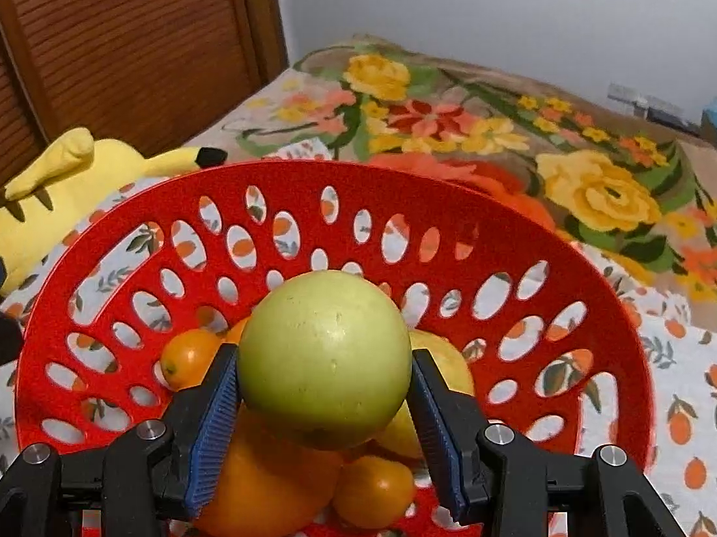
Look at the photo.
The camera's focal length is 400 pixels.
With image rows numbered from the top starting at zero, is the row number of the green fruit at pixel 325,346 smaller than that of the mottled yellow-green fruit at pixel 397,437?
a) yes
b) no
a

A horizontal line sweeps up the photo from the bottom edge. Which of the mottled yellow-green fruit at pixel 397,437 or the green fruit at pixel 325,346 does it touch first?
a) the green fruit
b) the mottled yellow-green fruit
b

